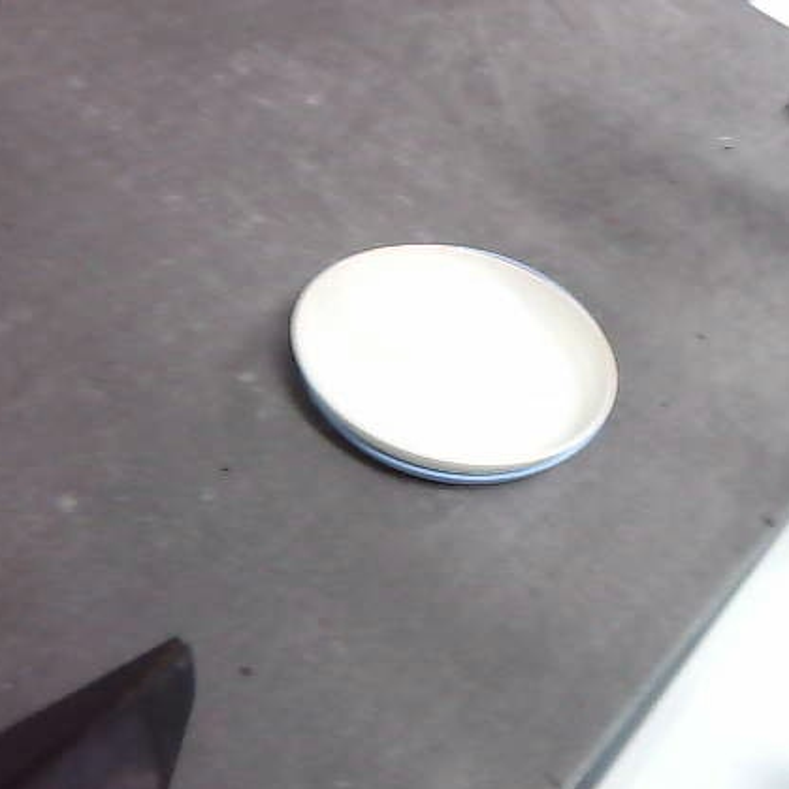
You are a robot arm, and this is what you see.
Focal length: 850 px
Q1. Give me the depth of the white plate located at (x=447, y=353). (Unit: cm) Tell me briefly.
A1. The white plate located at (x=447, y=353) lies at roughly 56.4 centimeters from the camera.

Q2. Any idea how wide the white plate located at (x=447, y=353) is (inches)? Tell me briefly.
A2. The span of the white plate located at (x=447, y=353) from edge to edge is 8.1 inches.

